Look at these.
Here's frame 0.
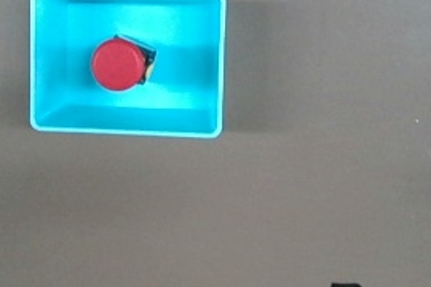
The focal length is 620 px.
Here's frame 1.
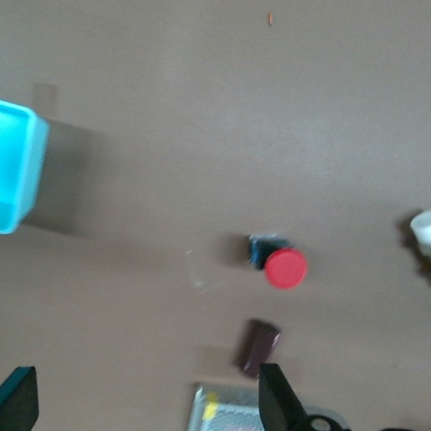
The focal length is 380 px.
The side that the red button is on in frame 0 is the left.
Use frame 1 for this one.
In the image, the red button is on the right.
